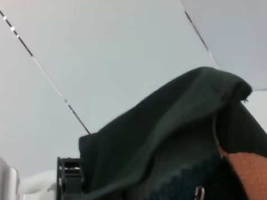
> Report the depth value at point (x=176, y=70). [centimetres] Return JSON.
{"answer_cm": 93.1}
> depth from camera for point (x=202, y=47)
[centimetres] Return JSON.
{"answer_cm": 94.9}
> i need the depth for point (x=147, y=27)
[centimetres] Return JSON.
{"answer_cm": 90.9}
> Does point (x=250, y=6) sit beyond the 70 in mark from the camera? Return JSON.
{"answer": false}
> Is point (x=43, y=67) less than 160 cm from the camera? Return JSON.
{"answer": true}
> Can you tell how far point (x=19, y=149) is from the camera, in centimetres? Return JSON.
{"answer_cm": 83.2}
